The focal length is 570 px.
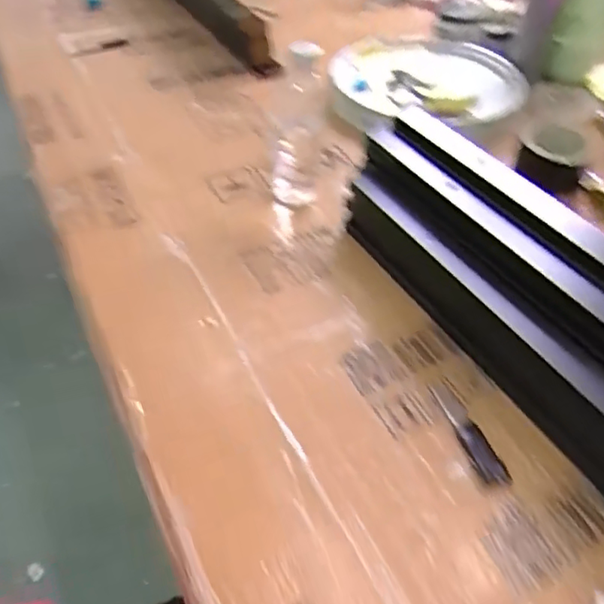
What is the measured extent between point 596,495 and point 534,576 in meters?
0.098

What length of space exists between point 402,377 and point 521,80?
0.526m

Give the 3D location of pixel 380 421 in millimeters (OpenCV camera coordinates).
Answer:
(69, 105, 501)

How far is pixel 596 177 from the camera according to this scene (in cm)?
69.8

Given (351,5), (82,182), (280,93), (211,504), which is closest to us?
(211,504)

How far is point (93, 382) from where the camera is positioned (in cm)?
149.9

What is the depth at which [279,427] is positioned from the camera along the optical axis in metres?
0.493

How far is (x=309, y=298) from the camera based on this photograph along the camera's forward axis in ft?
1.964

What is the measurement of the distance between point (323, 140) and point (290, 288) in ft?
0.786

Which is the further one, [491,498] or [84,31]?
[84,31]

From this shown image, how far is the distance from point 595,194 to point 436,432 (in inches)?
16.48

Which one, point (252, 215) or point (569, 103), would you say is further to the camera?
point (569, 103)

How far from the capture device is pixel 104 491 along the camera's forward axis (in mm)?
1451

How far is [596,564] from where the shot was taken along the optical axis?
41.6cm

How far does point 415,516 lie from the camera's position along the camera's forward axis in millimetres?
448

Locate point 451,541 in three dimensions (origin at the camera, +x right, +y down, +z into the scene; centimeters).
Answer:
(11.4, 18.2, 43.3)

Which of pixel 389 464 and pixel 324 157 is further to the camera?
pixel 324 157

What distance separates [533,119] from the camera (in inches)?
29.51

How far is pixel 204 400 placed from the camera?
0.525 m

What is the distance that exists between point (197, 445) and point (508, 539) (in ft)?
0.846

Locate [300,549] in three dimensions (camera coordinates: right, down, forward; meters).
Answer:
(-0.001, 0.182, 0.419)

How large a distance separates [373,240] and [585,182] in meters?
0.284

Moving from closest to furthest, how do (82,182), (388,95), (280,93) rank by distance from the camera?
(82,182), (388,95), (280,93)
